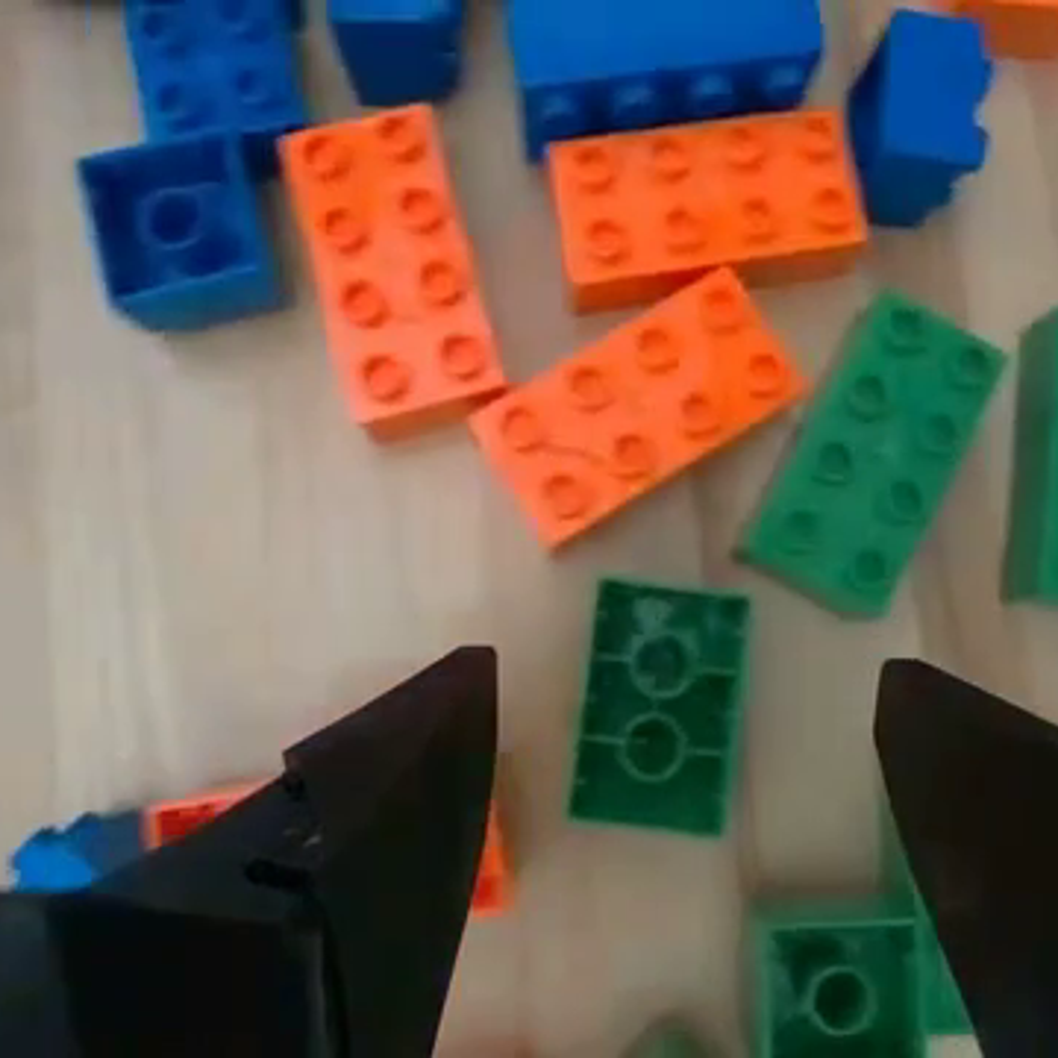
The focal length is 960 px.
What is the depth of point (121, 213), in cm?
19.0
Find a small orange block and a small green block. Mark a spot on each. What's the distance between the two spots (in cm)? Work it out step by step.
Small orange block: pixel (703, 195), depth ≈ 19.6 cm
Small green block: pixel (662, 695), depth ≈ 18.3 cm
Gap across the image ≈ 10.1 cm
Depth gap = 19.6 - 18.3 = 1.3 cm
Total distance = √(gap across the image² + depth gap²) = √(10.1² + 1.3²) = 10.2 cm
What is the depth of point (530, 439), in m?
0.19
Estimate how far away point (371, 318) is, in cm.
18.9
